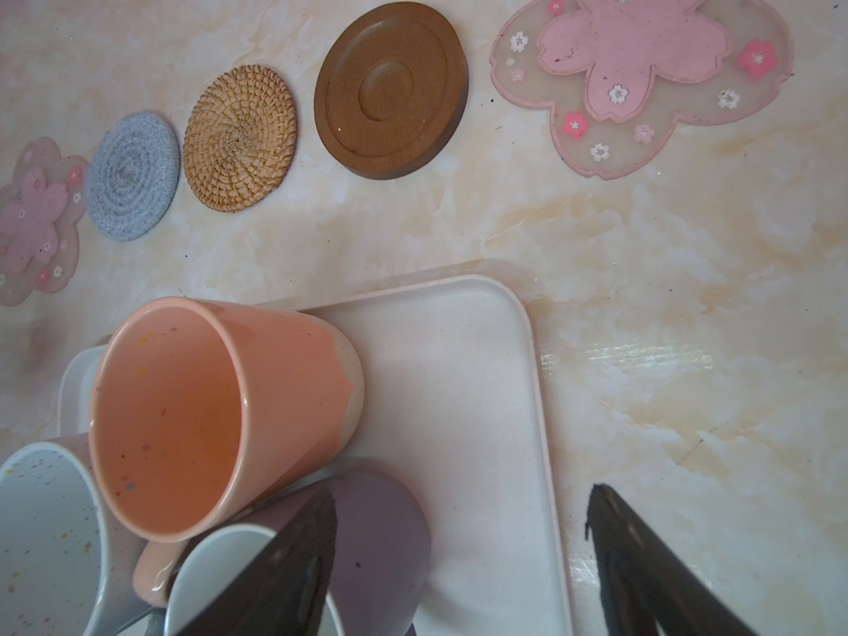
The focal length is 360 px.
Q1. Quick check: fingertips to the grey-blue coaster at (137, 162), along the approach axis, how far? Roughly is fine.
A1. About 26 cm

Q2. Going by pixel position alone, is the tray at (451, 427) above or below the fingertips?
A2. Above

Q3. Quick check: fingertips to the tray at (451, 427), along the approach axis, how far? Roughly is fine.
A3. About 9 cm

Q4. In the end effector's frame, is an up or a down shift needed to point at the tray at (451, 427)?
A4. Down

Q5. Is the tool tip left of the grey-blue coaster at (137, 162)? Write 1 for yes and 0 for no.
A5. 0

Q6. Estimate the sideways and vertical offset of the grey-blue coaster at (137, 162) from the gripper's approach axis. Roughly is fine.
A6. 27 cm to the left, 6 cm up

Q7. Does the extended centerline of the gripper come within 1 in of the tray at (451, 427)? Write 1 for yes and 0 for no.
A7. 0

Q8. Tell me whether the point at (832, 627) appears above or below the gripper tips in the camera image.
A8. Below

